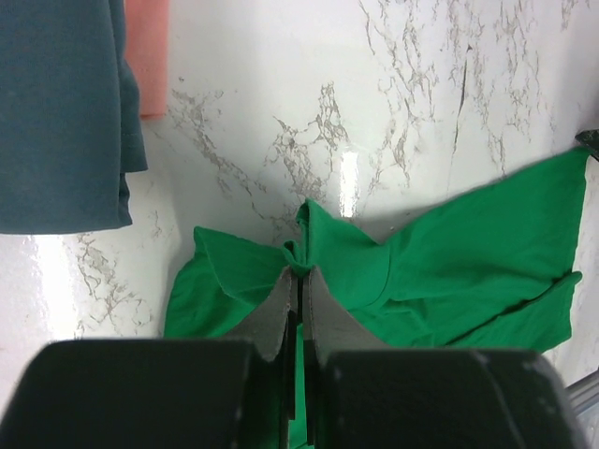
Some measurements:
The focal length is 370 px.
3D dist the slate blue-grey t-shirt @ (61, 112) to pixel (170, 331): 0.17m
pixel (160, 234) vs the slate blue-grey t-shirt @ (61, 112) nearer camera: the slate blue-grey t-shirt @ (61, 112)
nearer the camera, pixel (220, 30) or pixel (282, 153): pixel (220, 30)
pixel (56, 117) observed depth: 0.16m
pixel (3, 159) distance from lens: 0.16m
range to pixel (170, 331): 0.27m
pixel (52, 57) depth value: 0.16m
